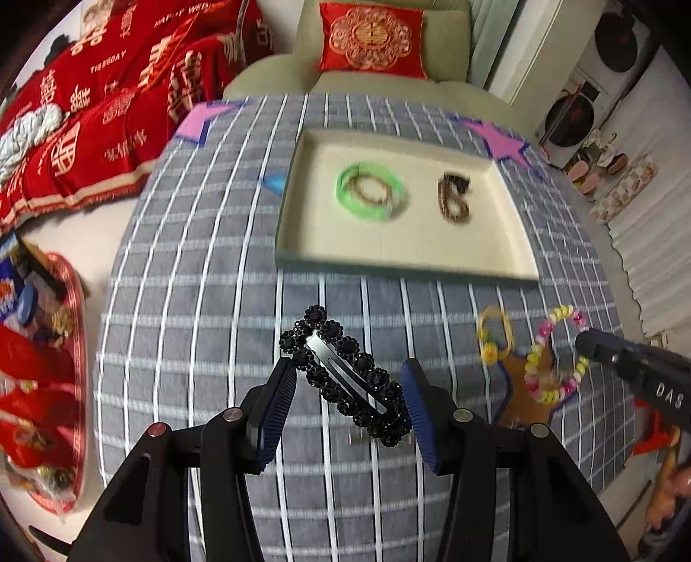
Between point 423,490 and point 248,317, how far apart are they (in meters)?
0.229

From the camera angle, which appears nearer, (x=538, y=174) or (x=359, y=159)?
(x=359, y=159)

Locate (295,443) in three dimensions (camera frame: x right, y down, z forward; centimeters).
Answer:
(-4.4, 12.4, 19.5)

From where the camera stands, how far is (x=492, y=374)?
0.237m

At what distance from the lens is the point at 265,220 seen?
0.275 metres

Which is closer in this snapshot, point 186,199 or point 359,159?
point 186,199

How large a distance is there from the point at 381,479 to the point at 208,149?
467mm

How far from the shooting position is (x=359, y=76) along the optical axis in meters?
0.684

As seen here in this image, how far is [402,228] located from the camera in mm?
288

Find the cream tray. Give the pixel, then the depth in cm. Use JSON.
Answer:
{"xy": [302, 255], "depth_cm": 25.9}

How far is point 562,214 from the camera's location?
0.369m

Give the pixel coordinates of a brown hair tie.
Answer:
(454,200)

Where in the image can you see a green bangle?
[372,191]

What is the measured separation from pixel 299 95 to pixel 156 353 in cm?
49.5

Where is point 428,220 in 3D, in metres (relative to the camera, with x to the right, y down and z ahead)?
(0.095, -0.089, 0.299)

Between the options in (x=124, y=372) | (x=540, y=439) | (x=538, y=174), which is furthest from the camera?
(x=538, y=174)

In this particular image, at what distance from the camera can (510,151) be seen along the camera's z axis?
1.378ft

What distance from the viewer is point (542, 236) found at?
0.329 meters

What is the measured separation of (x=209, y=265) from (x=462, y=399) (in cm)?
28.5

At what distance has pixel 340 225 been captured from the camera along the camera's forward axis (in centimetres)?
27.9

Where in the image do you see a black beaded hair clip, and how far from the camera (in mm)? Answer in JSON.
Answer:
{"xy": [346, 377], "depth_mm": 121}
